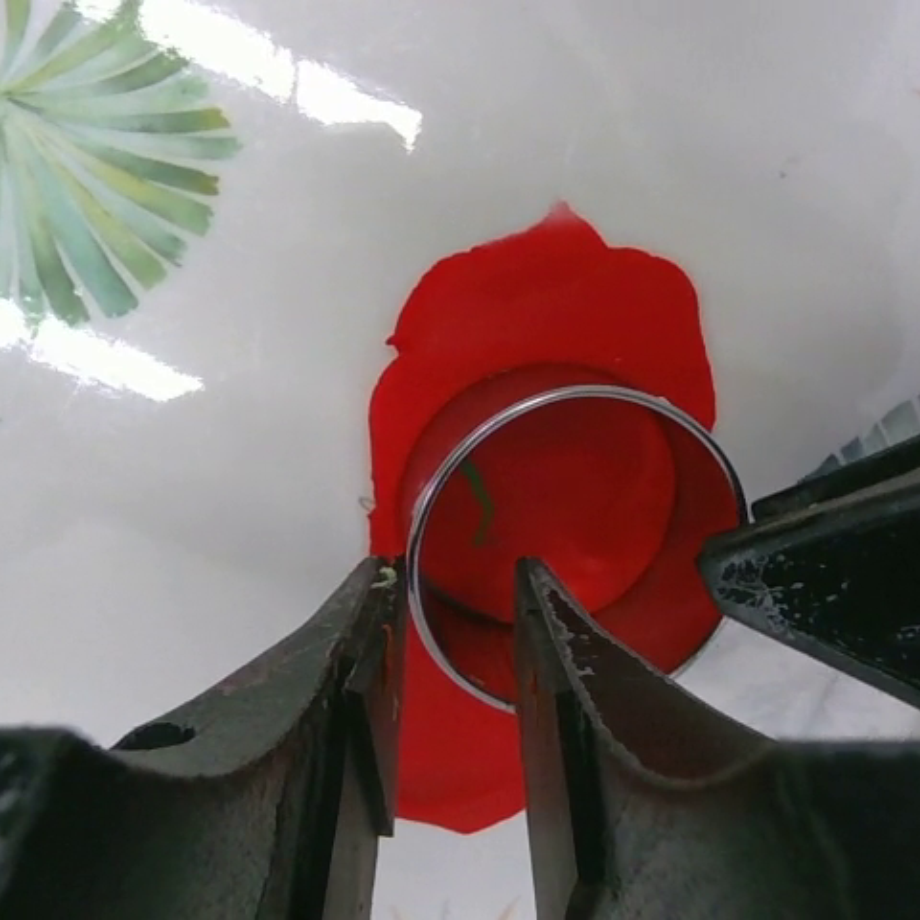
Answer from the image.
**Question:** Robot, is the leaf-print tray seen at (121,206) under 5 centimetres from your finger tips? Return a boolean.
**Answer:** false

